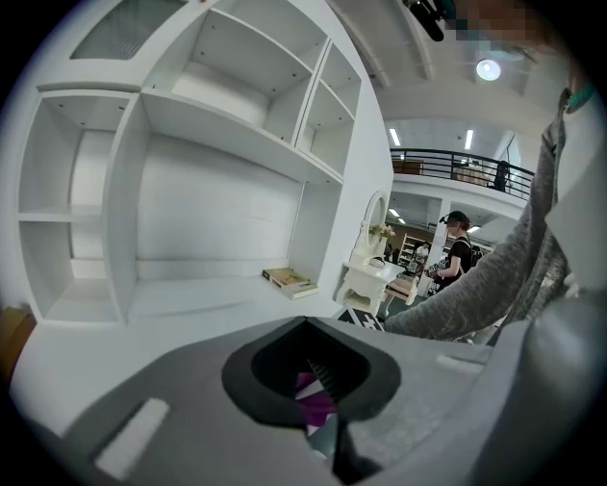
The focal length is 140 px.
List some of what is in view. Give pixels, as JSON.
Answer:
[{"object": "cloth", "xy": [310, 399]}]

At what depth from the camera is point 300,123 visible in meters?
0.372

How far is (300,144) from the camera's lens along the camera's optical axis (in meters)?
0.396

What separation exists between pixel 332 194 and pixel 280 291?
1.578 feet

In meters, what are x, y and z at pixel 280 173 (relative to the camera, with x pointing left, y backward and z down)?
(0.110, -0.649, -0.330)

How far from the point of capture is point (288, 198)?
0.721 meters

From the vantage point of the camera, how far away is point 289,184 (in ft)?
2.292

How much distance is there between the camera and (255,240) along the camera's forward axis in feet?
2.154

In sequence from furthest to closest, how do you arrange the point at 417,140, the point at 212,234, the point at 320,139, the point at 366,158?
the point at 417,140, the point at 366,158, the point at 320,139, the point at 212,234

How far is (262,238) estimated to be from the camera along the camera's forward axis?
680 millimetres

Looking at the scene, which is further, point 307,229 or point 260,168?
point 307,229

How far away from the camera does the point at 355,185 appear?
1.112 m

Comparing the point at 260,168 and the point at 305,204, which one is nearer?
the point at 260,168

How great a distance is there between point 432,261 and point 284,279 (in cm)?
395.4

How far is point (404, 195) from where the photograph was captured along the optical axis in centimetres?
346.7

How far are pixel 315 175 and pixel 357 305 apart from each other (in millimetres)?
1241

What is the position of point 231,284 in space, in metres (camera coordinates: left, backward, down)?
(0.283, -0.522, 0.162)

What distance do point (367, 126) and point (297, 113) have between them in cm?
110.2
